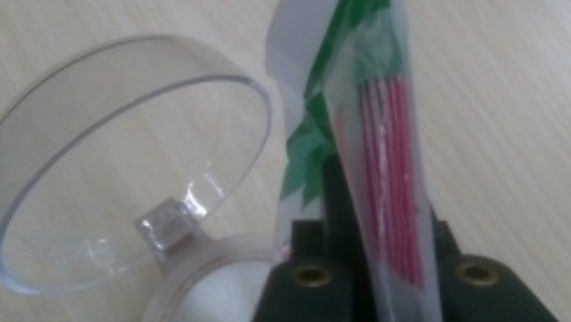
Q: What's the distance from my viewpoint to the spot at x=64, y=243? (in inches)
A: about 5.7 in
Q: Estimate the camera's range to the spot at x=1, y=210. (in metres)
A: about 0.104 m
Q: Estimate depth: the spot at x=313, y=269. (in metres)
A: about 0.076 m
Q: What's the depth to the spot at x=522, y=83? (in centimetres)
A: about 32.7 cm
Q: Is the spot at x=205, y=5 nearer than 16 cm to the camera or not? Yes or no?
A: no
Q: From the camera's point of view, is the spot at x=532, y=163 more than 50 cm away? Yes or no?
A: no
